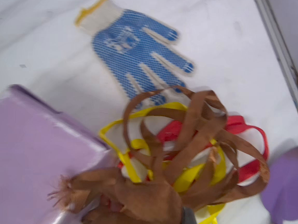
Q: what depth is the spot at pixel (272,61) at
Measure in inches. Number only.
A: 11.5
Q: what depth is the spot at pixel (35,147) at
Measure in inches. Number only.
A: 8.0
Q: what depth is the spot at pixel (259,10) at
Measure in inches. Number only.
A: 13.0
Q: what depth is the spot at pixel (218,139) at
Measure in inches. Number only.
A: 9.2
Q: what depth is the spot at pixel (288,9) at
Measure in inches. Number only.
A: 12.4
Q: what depth is the spot at pixel (198,112) at
Measure in inches. Number only.
A: 9.9
Q: What depth does the camera see the spot at pixel (162,144) at in inches? Number only.
A: 9.8
